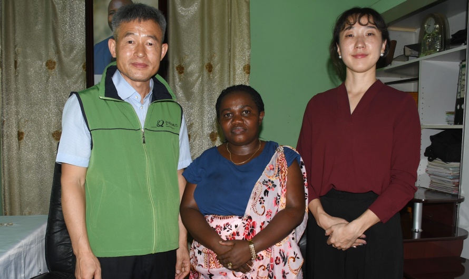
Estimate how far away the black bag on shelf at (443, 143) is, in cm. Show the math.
Edges: (423, 153), (461, 152)
True size: about 24.9 cm
Apparent size = sqrt((461 - 423)^2 + (153 - 152)^2) = 38 px
Focal length: about 340 px
Depth = focal length * true size / apparent size = 340 * 24.9 / 38 = 222.8 cm
